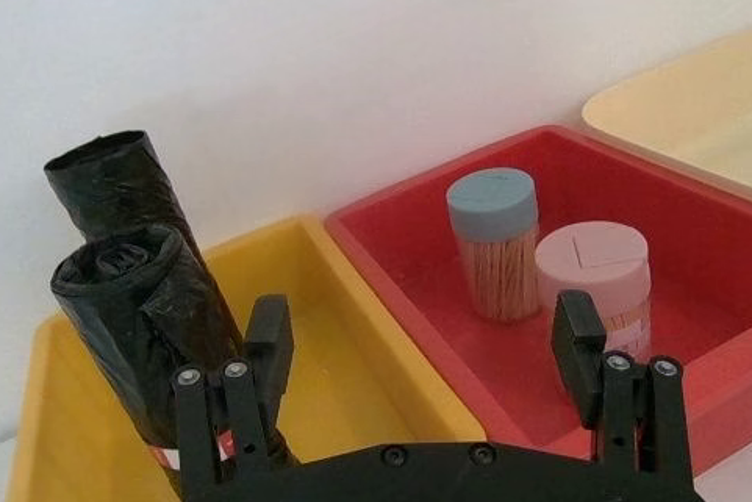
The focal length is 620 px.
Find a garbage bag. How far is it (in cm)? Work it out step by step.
Pixel: (139, 324)
Endpoints: (98, 365), (217, 292)
Size in the image = sqrt((217 - 98)^2 + (365 - 292)^2) = 140 px
Physical size: about 4.2 cm
Depth = focal length * physical size / size in the image = 620 * 4.2 / 140 = 18.6 cm
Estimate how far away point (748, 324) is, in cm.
32.1
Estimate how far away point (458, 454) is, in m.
0.122
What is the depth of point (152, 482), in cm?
33.3
